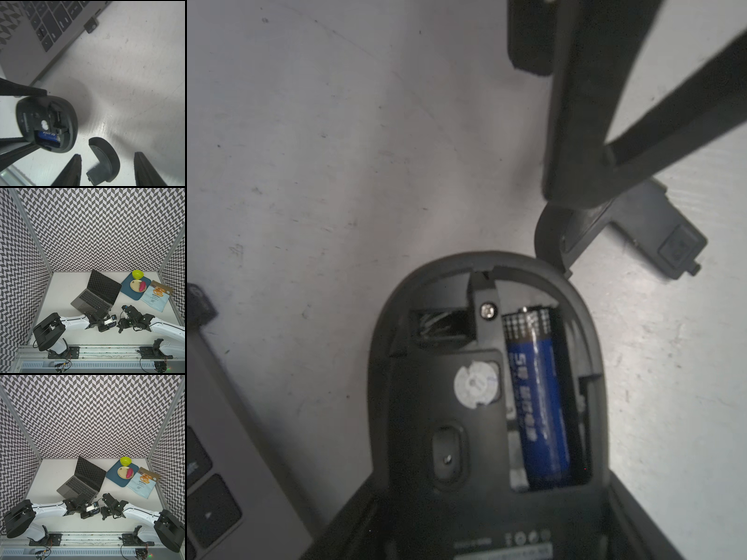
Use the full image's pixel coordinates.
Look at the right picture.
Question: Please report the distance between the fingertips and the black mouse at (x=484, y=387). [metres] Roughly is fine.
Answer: 0.03 metres

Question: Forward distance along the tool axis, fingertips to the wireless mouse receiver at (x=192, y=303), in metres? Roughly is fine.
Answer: 0.04 metres

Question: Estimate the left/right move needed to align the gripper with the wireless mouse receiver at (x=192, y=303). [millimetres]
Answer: left by 101 millimetres

